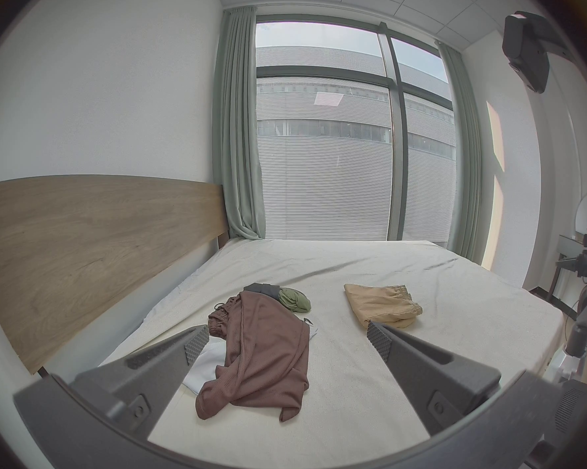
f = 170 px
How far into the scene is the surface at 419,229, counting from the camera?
1.56 m
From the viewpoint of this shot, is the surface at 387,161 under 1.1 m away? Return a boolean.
false
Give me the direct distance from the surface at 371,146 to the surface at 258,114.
1.11 m
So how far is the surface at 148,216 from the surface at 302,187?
1.25 m
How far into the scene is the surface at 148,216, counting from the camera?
0.53 m
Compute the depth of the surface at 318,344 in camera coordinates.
0.42 m
